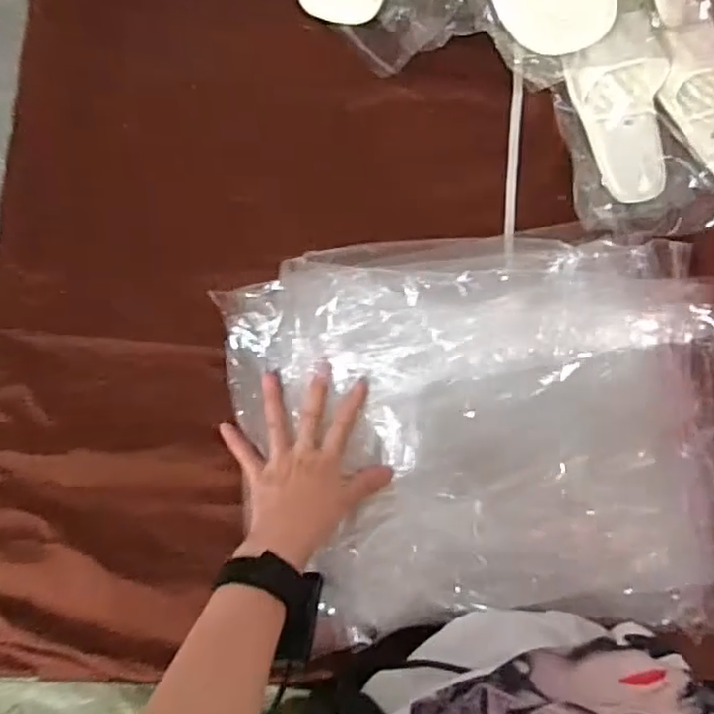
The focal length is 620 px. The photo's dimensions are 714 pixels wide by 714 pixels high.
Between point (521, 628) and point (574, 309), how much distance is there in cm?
28.2

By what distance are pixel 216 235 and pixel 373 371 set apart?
25.1 cm

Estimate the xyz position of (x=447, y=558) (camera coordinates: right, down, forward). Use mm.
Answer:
(83, 177, 538)

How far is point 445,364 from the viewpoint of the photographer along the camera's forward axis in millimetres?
571

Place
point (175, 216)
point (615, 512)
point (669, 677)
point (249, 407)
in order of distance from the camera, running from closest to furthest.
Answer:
point (669, 677) → point (615, 512) → point (249, 407) → point (175, 216)

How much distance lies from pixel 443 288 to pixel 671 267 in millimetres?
206

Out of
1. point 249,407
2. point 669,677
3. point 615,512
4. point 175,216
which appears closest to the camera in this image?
point 669,677

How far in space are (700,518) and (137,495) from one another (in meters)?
0.524

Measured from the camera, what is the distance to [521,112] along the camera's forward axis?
0.622 meters

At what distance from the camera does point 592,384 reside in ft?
1.829

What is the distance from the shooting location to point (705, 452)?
538mm

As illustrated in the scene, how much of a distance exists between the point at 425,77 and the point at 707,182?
31.3cm

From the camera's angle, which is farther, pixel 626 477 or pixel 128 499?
pixel 128 499

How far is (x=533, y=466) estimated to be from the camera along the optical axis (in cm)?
55.9

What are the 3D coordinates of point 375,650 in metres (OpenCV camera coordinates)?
(0.020, 0.242, 0.515)

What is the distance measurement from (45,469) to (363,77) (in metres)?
0.490

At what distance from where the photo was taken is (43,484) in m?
0.611

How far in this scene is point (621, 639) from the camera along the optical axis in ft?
1.250

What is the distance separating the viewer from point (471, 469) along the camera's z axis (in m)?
0.569

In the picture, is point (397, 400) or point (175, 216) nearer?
point (397, 400)

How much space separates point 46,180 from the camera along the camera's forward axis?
66.0 centimetres

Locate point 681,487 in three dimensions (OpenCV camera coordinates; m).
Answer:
(0.299, 0.121, 0.528)
